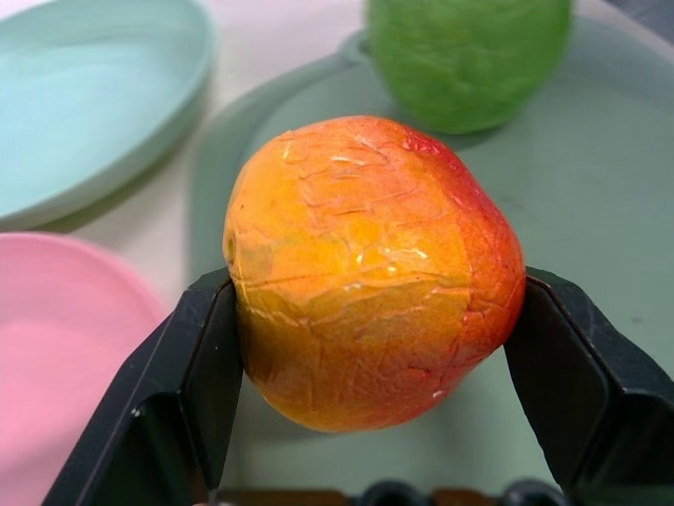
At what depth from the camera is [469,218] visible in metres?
0.076

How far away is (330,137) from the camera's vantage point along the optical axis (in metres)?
0.087

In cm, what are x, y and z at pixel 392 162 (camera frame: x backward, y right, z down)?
(-8.1, 1.1, -1.8)

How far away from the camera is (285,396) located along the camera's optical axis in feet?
0.280

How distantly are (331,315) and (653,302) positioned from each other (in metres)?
0.101

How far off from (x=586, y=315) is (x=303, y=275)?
50mm

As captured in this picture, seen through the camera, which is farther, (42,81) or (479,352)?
(42,81)

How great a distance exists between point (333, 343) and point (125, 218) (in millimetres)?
138

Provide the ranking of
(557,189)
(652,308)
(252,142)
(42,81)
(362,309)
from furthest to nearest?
(42,81) → (252,142) → (557,189) → (652,308) → (362,309)

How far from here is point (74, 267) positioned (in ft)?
0.487

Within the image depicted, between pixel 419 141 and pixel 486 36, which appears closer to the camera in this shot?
pixel 419 141

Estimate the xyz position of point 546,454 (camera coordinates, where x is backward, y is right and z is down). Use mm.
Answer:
(-76, 39, 37)

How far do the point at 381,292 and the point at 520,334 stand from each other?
0.036m

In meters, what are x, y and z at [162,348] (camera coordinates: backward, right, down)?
(-0.068, -0.029, 0.015)

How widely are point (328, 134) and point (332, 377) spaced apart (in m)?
0.050

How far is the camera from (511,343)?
9.0 cm

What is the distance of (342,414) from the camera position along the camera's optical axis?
83 mm

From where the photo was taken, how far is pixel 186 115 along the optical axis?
18.6cm

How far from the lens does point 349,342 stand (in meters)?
0.072

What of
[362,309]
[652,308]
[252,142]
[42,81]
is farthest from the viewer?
[42,81]

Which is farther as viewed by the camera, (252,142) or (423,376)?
(252,142)

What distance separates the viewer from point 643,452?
0.061 metres

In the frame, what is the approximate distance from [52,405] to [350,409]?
0.346ft
